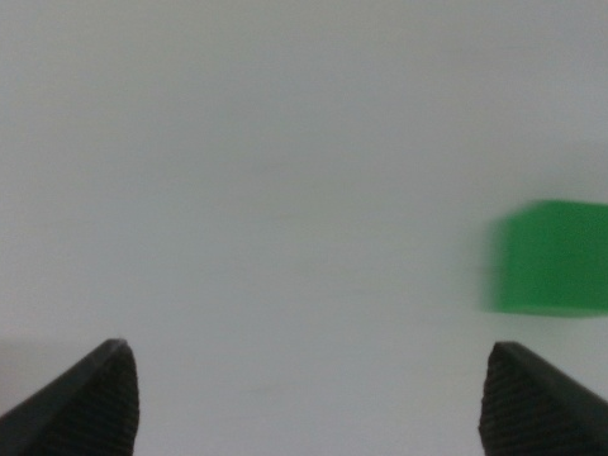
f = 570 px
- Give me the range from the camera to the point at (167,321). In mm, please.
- approximately 312 mm
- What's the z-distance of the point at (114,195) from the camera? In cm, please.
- approximately 32.2 cm
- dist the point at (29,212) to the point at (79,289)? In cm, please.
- approximately 5.1 cm
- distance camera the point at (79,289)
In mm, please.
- approximately 312 mm
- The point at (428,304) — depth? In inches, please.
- approximately 12.7 in
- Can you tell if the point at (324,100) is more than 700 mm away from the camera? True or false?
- false
